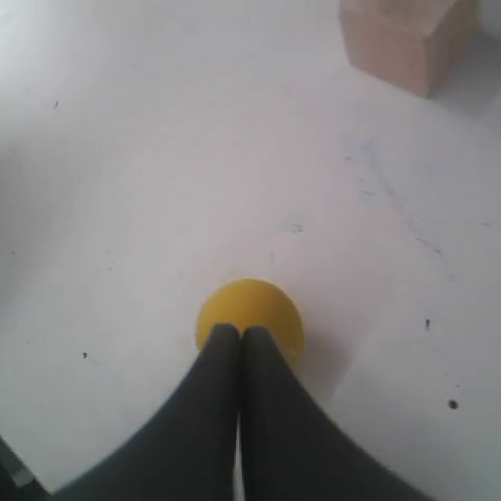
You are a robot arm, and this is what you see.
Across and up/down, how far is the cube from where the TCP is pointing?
9.8 centimeters to the right / 6.9 centimeters up
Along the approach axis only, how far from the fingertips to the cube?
~21.3 centimeters
